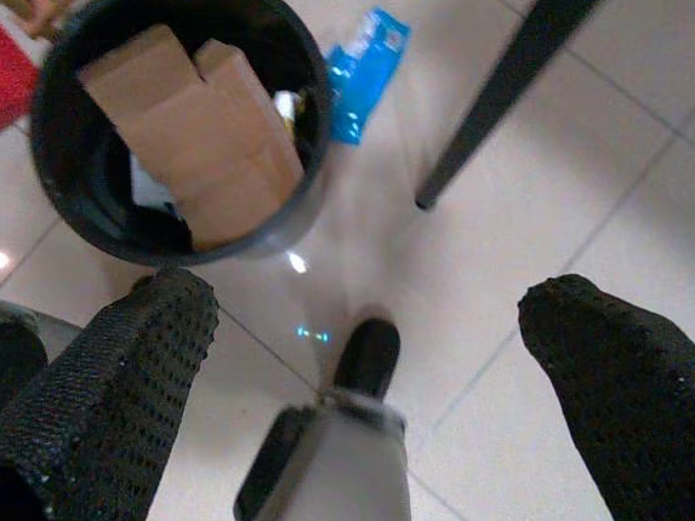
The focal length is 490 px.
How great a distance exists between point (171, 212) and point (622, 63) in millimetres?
589

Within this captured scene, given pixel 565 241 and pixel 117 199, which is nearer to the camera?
pixel 117 199

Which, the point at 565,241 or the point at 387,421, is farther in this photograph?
the point at 565,241

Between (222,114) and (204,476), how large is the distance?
44.1cm

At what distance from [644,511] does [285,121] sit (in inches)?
18.93

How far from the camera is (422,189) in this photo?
22.85 inches

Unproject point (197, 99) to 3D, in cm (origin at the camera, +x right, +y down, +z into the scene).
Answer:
(-15.8, -16.9, 50.9)

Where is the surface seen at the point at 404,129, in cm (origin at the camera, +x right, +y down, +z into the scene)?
(7.3, -16.9, 62.5)

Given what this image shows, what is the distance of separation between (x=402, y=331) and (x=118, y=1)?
46.5cm

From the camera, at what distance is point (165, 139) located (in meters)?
0.508

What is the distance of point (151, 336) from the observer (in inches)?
2.97

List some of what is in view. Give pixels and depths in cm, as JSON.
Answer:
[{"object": "bin", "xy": [77, 194], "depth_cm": 44.9}]

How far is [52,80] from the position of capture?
43.0 centimetres

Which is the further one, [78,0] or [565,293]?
[78,0]

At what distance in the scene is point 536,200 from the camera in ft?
2.046

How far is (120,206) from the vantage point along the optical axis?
501mm

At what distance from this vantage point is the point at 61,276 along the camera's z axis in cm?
63.0

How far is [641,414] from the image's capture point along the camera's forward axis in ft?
0.232
